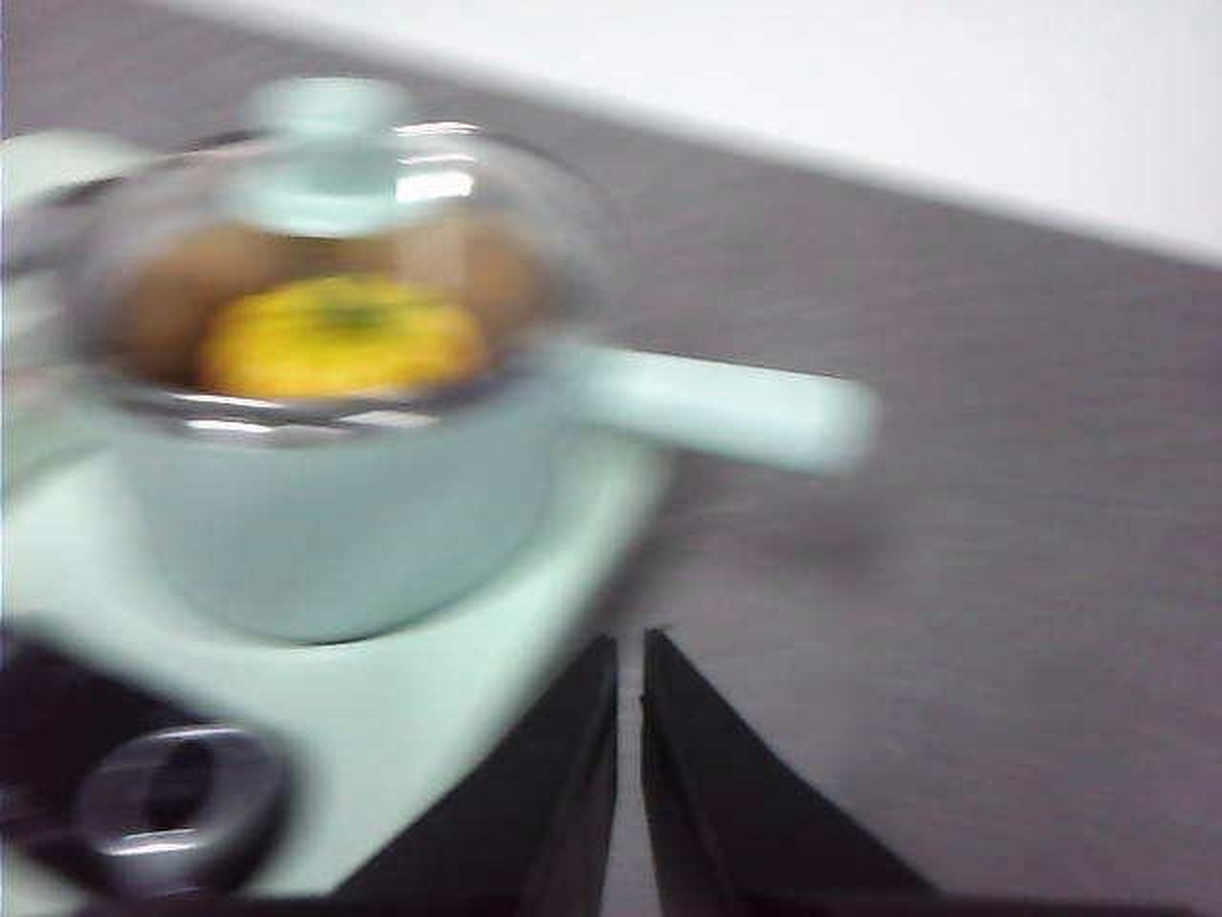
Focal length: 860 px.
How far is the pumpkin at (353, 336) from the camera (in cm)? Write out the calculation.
True size: about 9.2 cm
Endpoints: (209, 336), (478, 336)
Size in pixels = 478 - 209 = 269 px
Distance = focal length * true size / size in pixels = 860 * 9.2 / 269 = 29.4 cm
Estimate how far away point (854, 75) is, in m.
0.620
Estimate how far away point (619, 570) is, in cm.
36.0
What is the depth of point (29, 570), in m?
0.269
